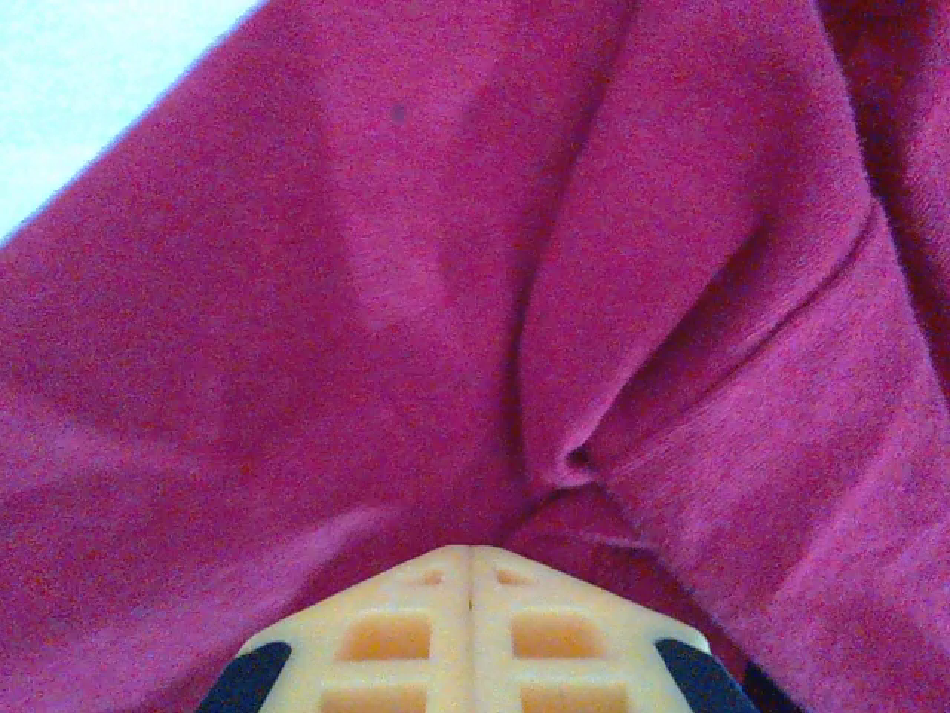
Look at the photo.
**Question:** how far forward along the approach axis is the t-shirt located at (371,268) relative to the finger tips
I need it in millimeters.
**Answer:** 25 mm

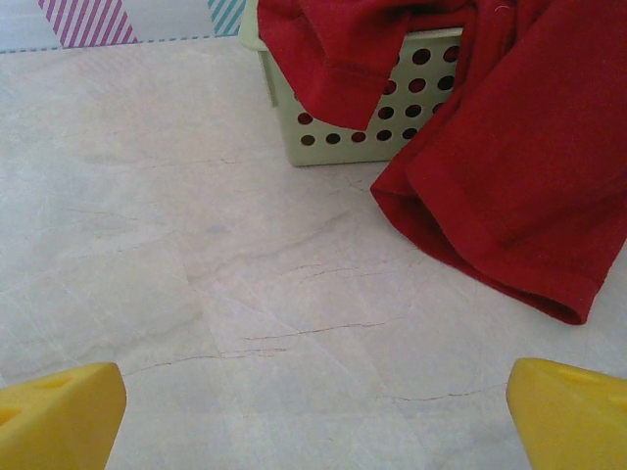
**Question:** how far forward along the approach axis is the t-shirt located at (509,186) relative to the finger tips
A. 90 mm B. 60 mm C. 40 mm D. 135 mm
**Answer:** A

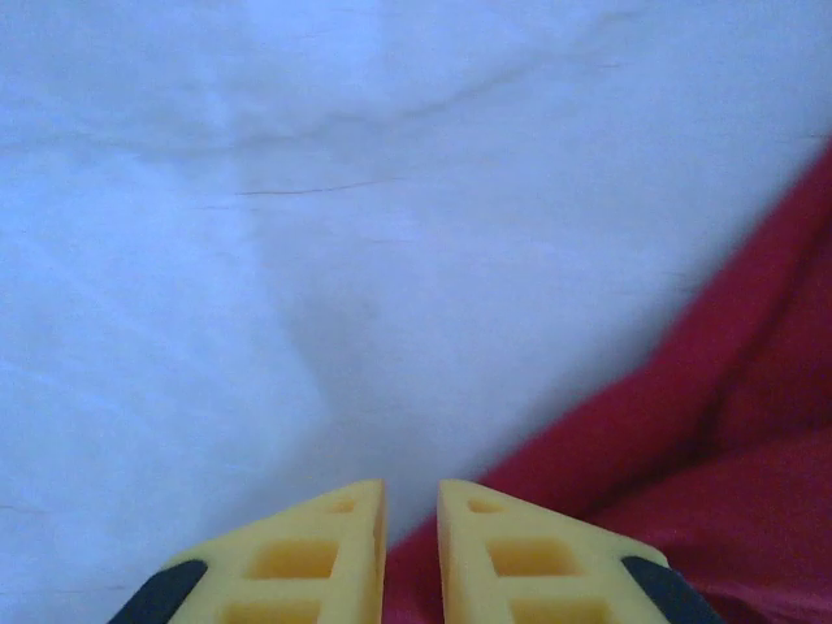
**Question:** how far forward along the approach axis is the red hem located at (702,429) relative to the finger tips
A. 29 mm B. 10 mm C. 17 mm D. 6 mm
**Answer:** A

